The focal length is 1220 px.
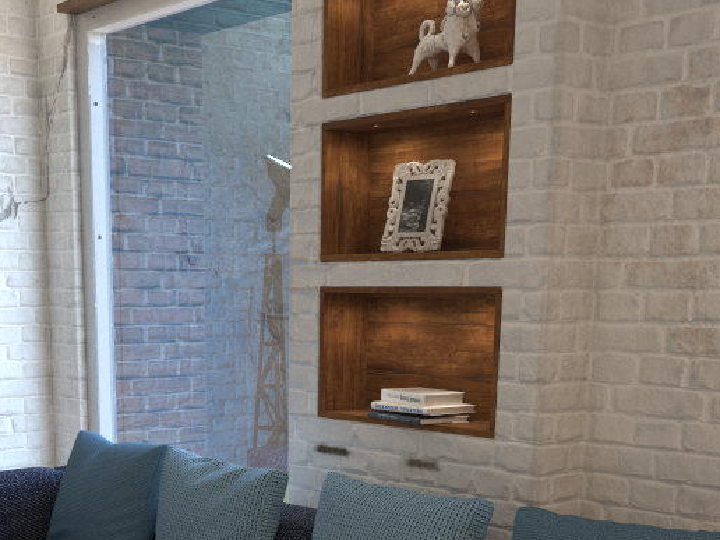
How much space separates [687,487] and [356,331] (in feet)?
3.80

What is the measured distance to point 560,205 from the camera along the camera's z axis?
3.03m

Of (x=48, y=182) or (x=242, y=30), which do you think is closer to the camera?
(x=242, y=30)

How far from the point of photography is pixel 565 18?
3.02 m

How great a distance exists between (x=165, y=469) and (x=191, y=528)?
0.88 ft

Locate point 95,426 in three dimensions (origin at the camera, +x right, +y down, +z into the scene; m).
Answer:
(-1.08, 0.62, 4.96)

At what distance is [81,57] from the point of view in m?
4.99

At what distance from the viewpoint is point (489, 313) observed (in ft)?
11.0

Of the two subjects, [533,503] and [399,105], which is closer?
[533,503]

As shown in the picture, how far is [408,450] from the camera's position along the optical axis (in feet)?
10.9

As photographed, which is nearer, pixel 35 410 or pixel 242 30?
pixel 242 30

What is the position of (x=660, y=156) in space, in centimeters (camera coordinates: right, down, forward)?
(68, -24, 300)

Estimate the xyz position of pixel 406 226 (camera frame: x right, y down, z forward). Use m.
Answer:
(0.12, -0.11, 3.45)

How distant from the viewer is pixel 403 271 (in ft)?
11.0

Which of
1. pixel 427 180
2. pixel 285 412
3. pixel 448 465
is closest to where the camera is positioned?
pixel 448 465

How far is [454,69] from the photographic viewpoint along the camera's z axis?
325 centimetres

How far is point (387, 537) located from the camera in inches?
109

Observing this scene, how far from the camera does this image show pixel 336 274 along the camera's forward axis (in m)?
3.55

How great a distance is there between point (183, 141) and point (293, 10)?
1.02m

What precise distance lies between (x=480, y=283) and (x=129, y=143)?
213 cm

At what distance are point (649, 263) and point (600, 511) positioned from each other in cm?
61

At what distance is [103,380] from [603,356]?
8.21 feet

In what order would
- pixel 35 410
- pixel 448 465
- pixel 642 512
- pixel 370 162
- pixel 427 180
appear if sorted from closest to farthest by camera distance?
pixel 642 512
pixel 448 465
pixel 427 180
pixel 370 162
pixel 35 410
